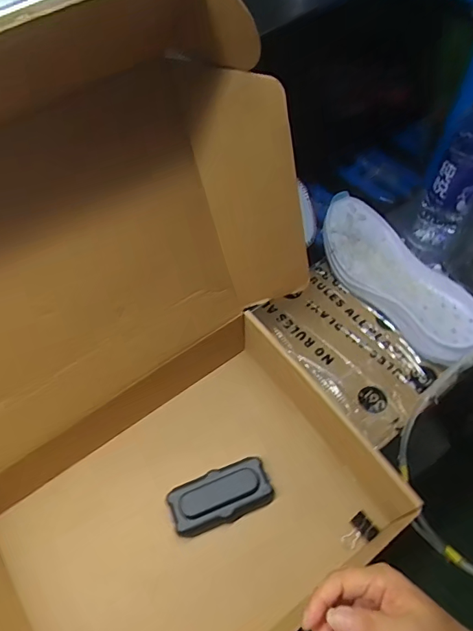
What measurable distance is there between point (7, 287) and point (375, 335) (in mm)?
426

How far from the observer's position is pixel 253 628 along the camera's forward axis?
40.2 centimetres

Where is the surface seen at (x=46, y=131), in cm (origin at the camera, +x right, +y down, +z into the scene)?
(-13.4, -13.0, 32.3)

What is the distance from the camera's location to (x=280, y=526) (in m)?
0.457

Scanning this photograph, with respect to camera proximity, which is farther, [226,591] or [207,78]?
[226,591]

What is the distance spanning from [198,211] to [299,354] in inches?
9.48

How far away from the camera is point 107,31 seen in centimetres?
28.9

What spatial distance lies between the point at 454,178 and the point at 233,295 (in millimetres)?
324

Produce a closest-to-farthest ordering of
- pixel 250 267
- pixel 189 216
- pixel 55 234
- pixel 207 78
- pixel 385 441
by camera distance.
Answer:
pixel 207 78 < pixel 55 234 < pixel 189 216 < pixel 250 267 < pixel 385 441

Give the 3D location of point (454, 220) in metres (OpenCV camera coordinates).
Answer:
(0.301, -0.130, 0.626)

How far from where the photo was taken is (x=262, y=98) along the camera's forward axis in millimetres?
328

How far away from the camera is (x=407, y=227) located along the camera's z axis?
696 millimetres

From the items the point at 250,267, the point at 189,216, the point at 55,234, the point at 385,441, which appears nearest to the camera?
the point at 55,234

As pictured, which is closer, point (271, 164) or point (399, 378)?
point (271, 164)

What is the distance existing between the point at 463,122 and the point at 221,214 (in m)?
0.360

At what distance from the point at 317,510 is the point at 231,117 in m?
0.387

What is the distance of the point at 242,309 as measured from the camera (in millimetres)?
489

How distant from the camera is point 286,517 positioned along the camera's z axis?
1.520 ft

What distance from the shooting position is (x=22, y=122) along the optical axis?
314 millimetres

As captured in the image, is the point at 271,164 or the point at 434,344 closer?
the point at 271,164

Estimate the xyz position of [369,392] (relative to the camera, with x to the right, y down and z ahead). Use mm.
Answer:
(161, 94, 540)

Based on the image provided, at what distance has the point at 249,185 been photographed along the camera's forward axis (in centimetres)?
39.6

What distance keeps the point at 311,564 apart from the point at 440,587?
0.480m
